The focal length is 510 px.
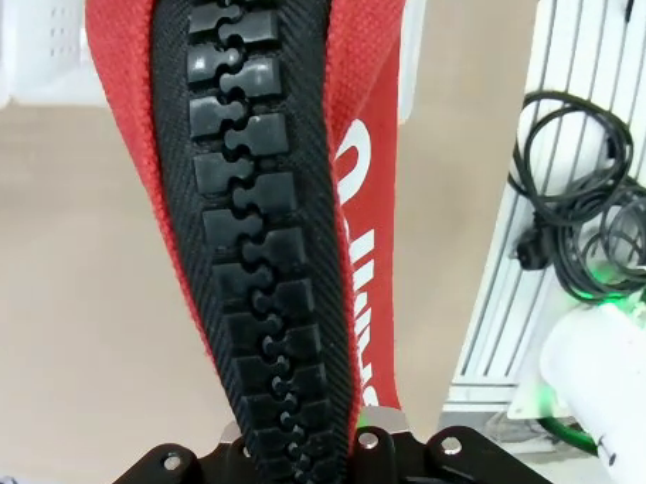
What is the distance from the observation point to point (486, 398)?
629 millimetres

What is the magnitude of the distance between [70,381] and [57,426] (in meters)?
0.07

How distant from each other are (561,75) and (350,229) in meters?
0.42

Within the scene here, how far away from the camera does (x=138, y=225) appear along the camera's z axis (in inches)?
13.79

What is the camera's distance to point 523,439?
2.181 feet

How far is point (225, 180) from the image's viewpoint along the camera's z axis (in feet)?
0.21

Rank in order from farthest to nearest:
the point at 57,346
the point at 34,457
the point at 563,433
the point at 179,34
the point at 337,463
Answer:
the point at 563,433
the point at 34,457
the point at 57,346
the point at 337,463
the point at 179,34

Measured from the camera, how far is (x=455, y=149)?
34.4cm

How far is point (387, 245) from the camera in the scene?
171mm

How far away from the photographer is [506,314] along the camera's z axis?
1.863 feet

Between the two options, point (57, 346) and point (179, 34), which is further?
point (57, 346)

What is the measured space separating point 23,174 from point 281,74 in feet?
1.11

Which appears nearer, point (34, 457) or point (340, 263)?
point (340, 263)

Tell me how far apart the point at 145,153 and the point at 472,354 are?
580 mm

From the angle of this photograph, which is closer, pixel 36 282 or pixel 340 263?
pixel 340 263

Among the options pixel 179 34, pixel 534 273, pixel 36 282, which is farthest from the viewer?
pixel 534 273

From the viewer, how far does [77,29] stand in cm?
28.1

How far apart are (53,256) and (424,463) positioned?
342 mm

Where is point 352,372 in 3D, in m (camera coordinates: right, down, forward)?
(0.005, 0.021, 0.082)

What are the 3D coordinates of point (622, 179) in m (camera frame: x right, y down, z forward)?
(0.318, -0.066, 0.478)

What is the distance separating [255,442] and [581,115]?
0.51m

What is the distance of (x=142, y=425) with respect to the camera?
16.97 inches

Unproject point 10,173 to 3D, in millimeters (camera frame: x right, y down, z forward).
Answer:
(-227, -51, 325)
